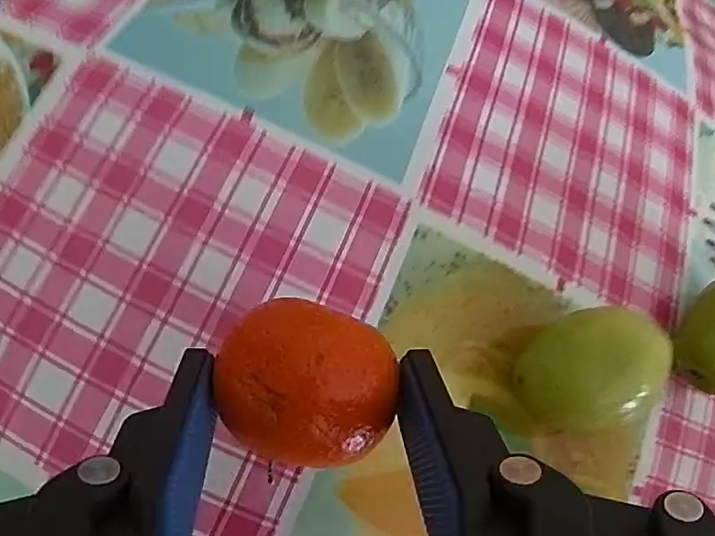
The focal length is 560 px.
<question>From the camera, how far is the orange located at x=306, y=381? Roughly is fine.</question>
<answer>4 inches</answer>
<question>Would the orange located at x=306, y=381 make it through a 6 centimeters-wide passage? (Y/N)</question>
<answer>Y</answer>
